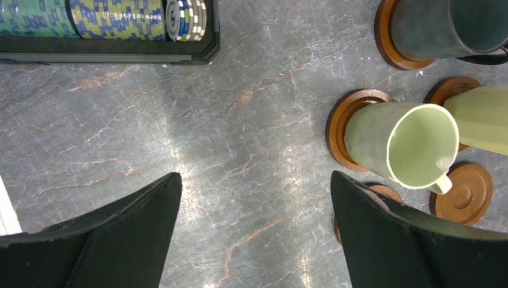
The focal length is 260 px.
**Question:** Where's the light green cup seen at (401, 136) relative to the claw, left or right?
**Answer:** right

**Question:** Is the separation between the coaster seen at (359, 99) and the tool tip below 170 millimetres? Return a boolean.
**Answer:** false

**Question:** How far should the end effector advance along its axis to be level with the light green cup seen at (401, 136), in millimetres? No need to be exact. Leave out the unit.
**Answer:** 135

